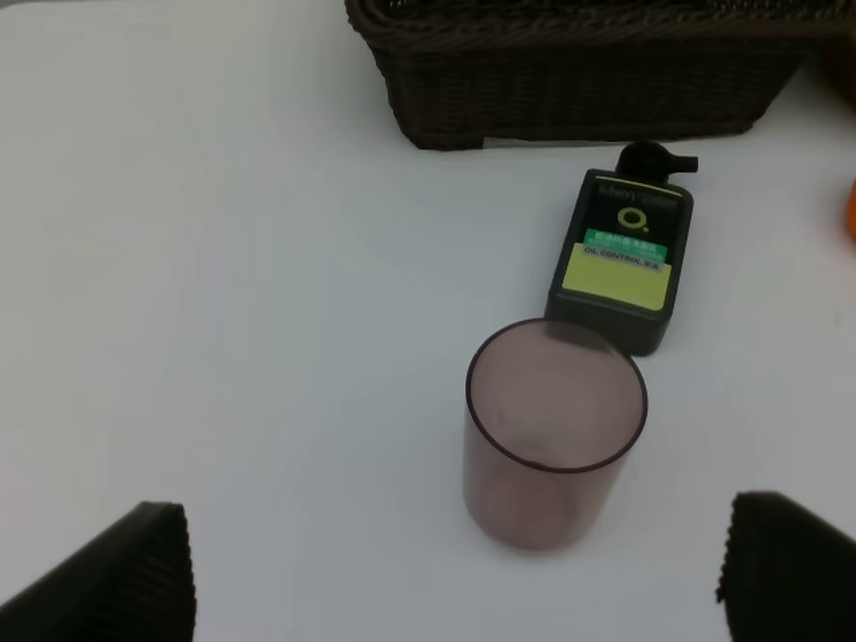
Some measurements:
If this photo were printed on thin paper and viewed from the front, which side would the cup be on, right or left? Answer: right
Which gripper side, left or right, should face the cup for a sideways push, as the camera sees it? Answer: right
